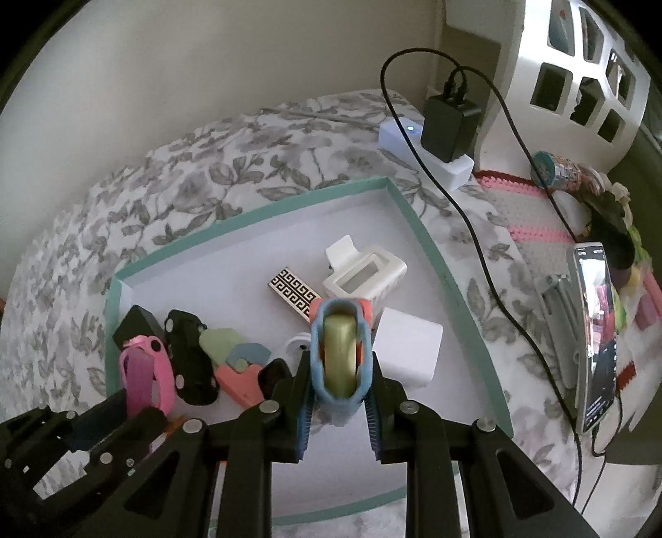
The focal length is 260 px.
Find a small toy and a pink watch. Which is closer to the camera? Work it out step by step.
Small toy: pixel (293, 290), depth ≈ 17.7 cm
Pink watch: pixel (148, 355), depth ≈ 12.0 cm
Depths: 12.0 < 17.7
Closer to the camera: pink watch
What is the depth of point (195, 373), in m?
0.146
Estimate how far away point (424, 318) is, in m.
0.178
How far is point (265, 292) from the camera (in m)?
0.195
